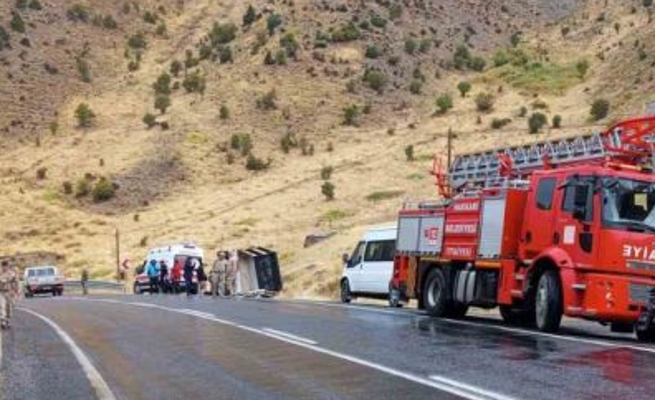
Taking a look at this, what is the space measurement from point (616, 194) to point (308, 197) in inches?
1757

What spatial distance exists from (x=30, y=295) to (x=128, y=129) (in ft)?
90.6

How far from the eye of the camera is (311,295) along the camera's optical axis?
40.1 meters

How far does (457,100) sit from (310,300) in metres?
42.7

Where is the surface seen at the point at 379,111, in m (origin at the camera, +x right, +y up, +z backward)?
(3.93, 6.62, -76.65)

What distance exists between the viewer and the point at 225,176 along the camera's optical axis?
229 ft

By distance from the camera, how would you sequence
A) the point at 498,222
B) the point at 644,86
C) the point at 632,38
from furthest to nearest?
the point at 632,38, the point at 644,86, the point at 498,222

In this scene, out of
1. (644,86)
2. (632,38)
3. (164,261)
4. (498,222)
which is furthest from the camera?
(632,38)

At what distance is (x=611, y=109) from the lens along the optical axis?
62056 mm

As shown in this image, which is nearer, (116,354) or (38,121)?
(116,354)

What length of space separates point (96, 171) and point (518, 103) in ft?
96.5

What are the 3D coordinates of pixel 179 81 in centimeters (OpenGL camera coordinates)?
(-1151, 921, -8149)

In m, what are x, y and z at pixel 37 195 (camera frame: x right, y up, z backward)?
(-18.73, 0.21, -67.71)

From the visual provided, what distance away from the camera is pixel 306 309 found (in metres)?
26.3

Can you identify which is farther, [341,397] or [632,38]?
[632,38]

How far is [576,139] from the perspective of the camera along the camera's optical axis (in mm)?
19856

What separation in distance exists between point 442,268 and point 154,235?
134 feet

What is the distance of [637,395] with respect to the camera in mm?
10154

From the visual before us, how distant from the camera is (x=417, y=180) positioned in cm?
5906

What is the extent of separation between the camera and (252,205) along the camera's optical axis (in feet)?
203

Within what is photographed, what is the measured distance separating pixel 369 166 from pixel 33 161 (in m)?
24.1

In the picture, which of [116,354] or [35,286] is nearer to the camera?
[116,354]

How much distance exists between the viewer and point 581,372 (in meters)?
12.0
